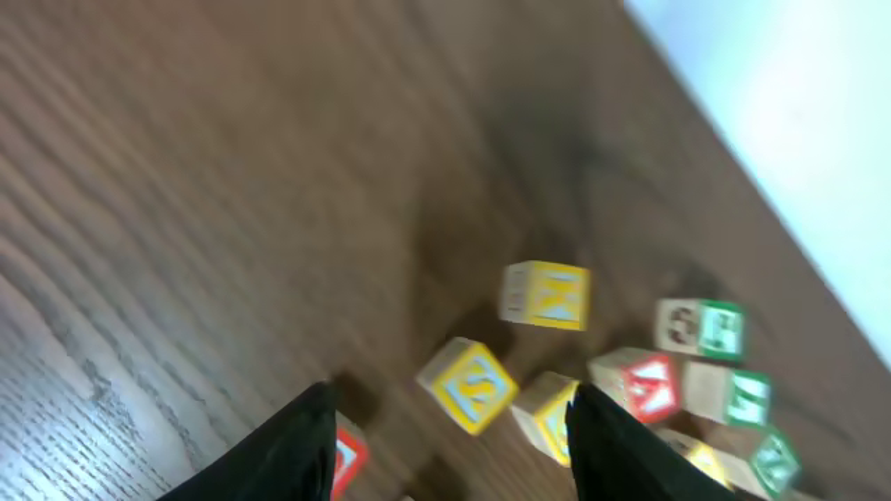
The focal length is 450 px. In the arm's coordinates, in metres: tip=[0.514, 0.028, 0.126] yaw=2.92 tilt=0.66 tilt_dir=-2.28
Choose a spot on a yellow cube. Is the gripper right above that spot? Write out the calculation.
Yellow cube: at (539, 404)
Spot straight below the gripper: (355, 349)
Gap right in the image ≈ 0.085 m
Gap up in the image ≈ -0.025 m
Image right, in the arm's axes = (cos(yaw), sin(yaw)) = (cos(2.92), sin(2.92)) = (-0.976, 0.220)
Image up, in the arm's axes = (-sin(yaw), cos(yaw)) = (-0.220, -0.976)
Move = gap right · image right + gap up · image up = 0.085 · (-0.976, 0.220) + (-0.025) · (-0.220, -0.976) = (-0.077, 0.043) m
Target = tip + move = (0.514, 0.028) + (-0.077, 0.043) = (0.437, 0.071) m
Length of the move = √((-0.077)² + 0.043²) = 0.088 m
Lined up (within 0.02 m)? 0.088 ≥ 0.02, so no
